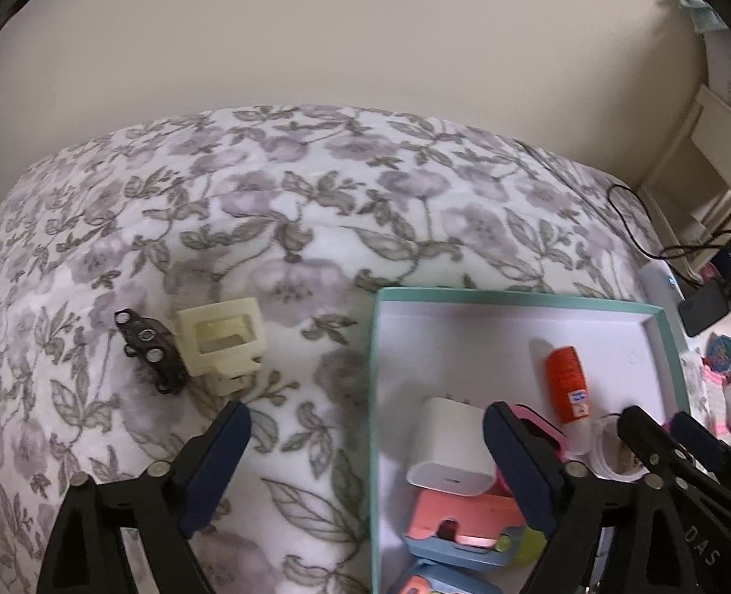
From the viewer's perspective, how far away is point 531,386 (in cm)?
18.5

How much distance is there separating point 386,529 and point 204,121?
0.48 m

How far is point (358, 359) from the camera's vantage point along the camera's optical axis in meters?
0.19

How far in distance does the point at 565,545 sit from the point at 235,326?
17.9 centimetres

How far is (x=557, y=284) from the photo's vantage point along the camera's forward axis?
0.24 m

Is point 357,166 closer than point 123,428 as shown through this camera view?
No

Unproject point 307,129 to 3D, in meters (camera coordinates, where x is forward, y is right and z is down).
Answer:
(0.325, -0.067, -0.198)

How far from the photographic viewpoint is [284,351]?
0.622 feet

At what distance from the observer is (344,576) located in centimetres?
12.1

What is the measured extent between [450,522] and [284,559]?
0.10m

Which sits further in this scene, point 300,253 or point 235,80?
point 235,80

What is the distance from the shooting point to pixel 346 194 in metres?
0.26

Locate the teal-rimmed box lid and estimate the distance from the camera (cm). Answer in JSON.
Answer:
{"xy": [518, 295], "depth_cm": 19.3}

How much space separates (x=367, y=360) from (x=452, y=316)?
0.214 ft

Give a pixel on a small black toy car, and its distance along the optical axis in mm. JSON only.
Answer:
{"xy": [150, 346], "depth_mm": 152}

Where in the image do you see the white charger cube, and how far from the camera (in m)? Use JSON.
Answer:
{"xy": [450, 452], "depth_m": 0.130}

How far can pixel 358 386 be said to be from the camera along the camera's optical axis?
0.18 meters

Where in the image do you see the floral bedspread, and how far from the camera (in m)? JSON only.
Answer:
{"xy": [315, 199], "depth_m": 0.256}

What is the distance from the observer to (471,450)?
5.16 inches

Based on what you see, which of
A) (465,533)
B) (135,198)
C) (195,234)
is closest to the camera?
(465,533)

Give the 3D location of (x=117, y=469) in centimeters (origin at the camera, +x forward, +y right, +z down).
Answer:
(13.3, -16.6, 11.0)

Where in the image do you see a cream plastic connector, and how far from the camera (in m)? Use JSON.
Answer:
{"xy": [224, 341], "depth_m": 0.167}
